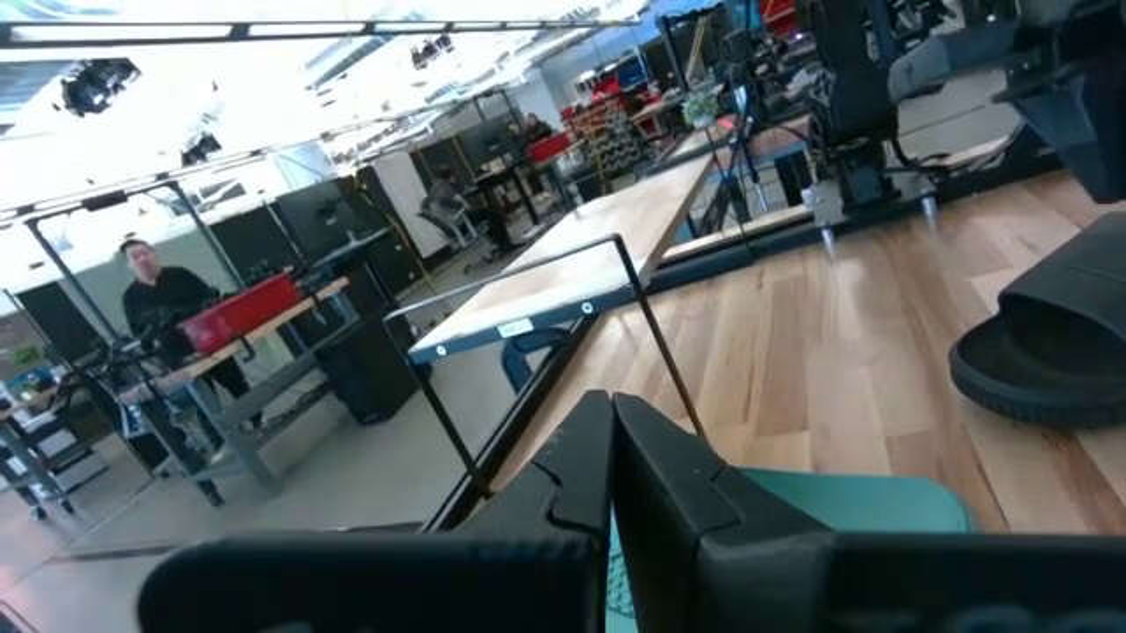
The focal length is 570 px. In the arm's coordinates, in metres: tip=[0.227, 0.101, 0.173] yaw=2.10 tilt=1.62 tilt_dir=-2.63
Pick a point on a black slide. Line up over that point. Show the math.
Black slide: at (1038, 363)
Spot straight below the gripper: below the image
Offset right in the image ≈ 0.202 m
Offset up in the image ≈ 0.198 m
Image right, in the arm's axes = (cos(yaw), sin(yaw)) = (cos(2.10), sin(2.10)) = (-0.505, 0.863)
Image up, in the arm's axes = (-sin(yaw), cos(yaw)) = (-0.863, -0.505)
Move = offset right * image right + offset up * image up = 0.202 * (-0.505, 0.863) + 0.198 * (-0.863, -0.505) = (-0.273, 0.074) m
Target = tip + move = (0.227, 0.101) + (-0.273, 0.074) = (-0.046, 0.175) m
Distance to move = sqrt((-0.273)^2 + 0.074^2) = 0.283 m
Lined up before the move (within 0.02 m)? 0.283 >= 0.02, so no
